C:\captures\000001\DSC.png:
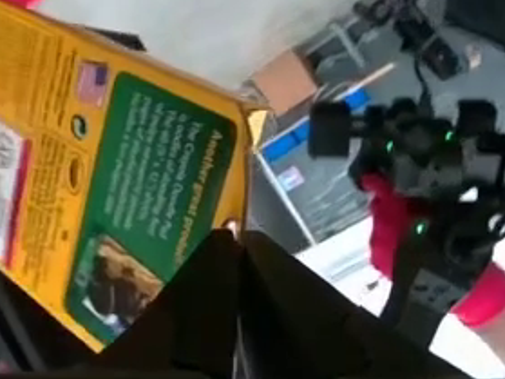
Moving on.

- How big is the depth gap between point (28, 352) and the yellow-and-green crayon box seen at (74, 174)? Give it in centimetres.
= 9.3
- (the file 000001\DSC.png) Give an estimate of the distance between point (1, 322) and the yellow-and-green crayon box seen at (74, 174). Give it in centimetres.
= 12.7
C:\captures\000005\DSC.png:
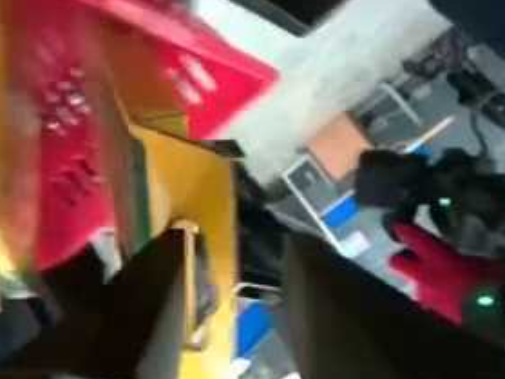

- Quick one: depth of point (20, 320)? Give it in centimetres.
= 22.5
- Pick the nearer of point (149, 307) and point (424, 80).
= point (149, 307)
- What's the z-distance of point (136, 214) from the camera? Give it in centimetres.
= 11.6
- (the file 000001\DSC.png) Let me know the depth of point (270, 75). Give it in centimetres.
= 533.0
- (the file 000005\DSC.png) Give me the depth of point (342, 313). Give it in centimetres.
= 7.8
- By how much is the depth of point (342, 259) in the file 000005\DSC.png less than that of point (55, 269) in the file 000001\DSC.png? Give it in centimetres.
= 6.0
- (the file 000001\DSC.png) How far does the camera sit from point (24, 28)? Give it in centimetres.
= 14.5
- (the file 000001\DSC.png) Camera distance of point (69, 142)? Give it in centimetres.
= 14.5
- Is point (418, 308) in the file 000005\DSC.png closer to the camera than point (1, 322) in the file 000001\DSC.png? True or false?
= True
